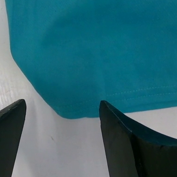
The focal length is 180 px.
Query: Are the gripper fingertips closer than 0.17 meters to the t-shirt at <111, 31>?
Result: Yes
